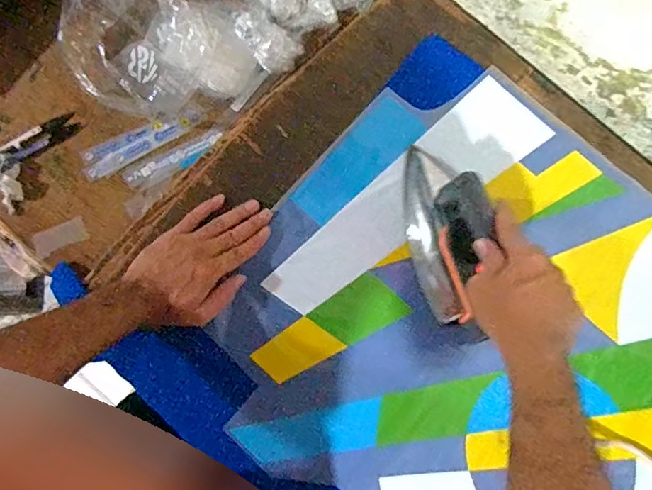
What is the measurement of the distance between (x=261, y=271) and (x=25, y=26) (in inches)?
16.63

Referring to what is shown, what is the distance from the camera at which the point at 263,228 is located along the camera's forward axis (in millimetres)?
556

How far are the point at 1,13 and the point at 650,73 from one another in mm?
758

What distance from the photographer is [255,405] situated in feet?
1.76

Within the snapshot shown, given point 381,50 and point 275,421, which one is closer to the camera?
point 275,421

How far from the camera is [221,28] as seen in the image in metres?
0.62

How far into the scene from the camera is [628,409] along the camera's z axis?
593mm

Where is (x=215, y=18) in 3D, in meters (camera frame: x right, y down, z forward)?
(-0.147, -0.296, 0.617)

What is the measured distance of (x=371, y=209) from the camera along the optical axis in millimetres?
591

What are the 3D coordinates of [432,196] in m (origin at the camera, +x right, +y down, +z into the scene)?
(0.119, -0.056, 0.573)

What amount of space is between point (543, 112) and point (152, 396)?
0.57m

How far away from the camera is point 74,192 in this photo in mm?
566

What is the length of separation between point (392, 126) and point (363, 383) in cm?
30.5

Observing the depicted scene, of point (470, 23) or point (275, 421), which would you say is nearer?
point (275, 421)

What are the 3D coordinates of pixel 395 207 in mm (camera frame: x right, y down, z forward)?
(81, -45, 594)

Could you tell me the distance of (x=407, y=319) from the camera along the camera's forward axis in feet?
1.85

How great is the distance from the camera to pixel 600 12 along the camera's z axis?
0.55 m

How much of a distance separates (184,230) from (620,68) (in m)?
0.54

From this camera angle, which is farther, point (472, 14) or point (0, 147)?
point (472, 14)

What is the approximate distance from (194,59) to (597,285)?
1.796 ft

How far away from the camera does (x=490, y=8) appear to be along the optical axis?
63.7 centimetres
